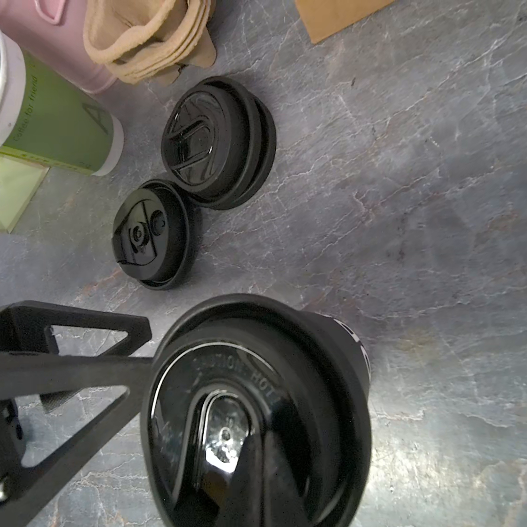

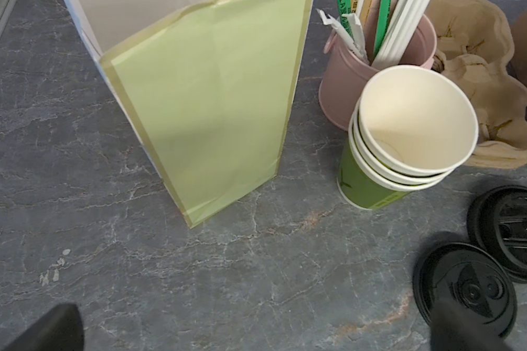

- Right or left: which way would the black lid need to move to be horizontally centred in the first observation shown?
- right
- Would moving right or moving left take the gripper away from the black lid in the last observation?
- left
